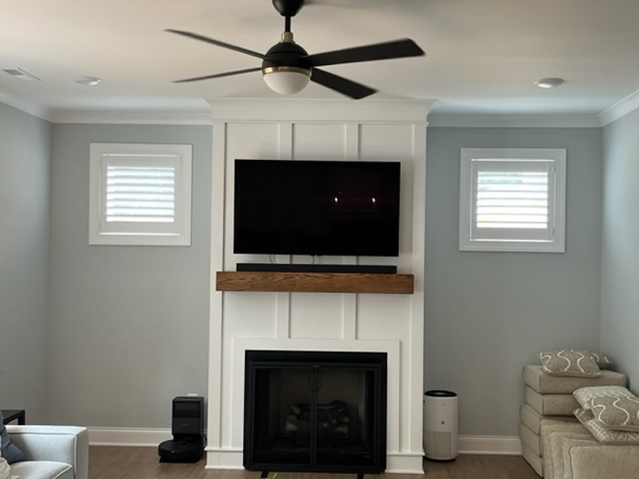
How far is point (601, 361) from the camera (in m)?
5.28
